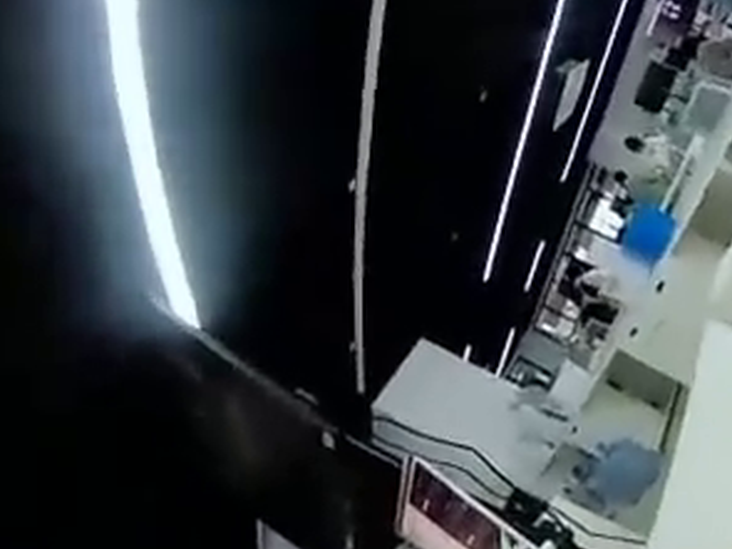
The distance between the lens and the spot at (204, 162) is 2.367 m.
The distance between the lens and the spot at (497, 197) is 5.220 m.
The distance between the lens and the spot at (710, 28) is 3.285 m.
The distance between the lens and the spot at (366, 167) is 3.322 m.
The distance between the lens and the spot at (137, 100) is 1.613 m.
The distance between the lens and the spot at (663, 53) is 4.005 m.
